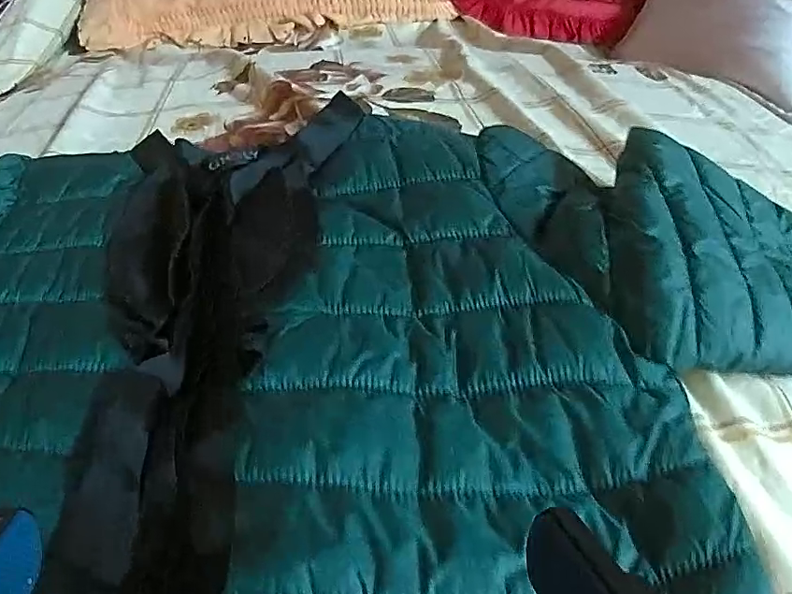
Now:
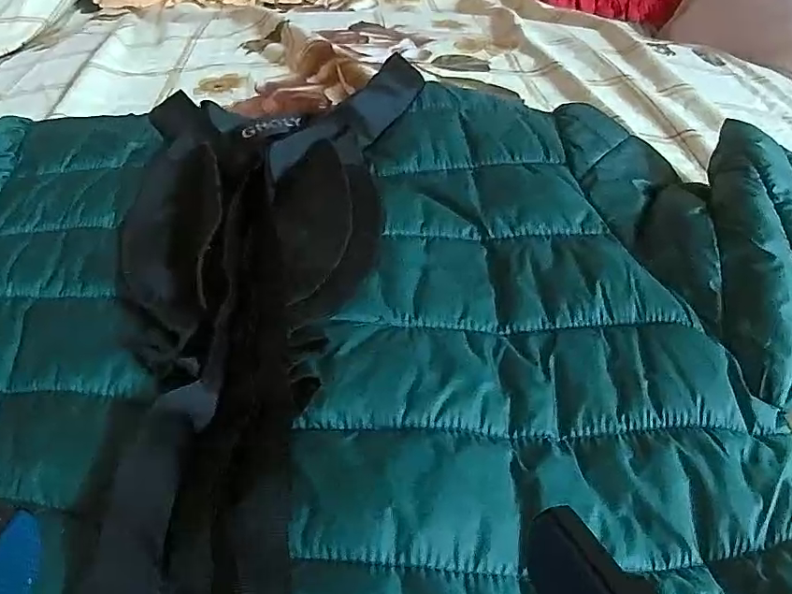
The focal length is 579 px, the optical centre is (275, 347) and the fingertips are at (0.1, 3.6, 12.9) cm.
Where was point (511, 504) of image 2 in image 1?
[412, 440]
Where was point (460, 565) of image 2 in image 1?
[368, 483]
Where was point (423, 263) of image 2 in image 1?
[352, 264]
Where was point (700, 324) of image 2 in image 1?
[589, 300]
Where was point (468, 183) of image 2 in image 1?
[393, 199]
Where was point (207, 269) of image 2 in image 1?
[175, 273]
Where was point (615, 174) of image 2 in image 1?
[522, 183]
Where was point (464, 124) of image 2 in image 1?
[393, 150]
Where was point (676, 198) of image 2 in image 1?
[574, 199]
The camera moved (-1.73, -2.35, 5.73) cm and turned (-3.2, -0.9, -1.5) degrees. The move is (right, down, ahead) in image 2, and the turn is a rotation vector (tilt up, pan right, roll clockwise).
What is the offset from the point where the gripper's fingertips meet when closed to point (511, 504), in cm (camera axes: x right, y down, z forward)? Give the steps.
Same point in image 1: (412, 440)
Lens distortion: too large to triangulate
Estimated depth: about 16.3 cm
Right of the camera: about 7.3 cm
Down from the camera: about 4.8 cm
Offset = (right, down, depth) - fingertips = (7.3, 4.8, 16.3) - (0.1, 3.6, 12.9) = (7.2, 1.2, 3.4) cm
If I closed now, would that point be between the fingertips? no
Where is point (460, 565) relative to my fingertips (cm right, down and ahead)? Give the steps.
Same point in image 1: (368, 483)
Lens distortion: too large to triangulate
Estimated depth: about 15.3 cm
Right of the camera: about 5.3 cm
Down from the camera: about 6.3 cm
Offset = (right, down, depth) - fingertips = (5.3, 6.3, 15.3) - (0.1, 3.6, 12.9) = (5.2, 2.7, 2.4) cm
If I closed now, would that point be between the fingertips? no
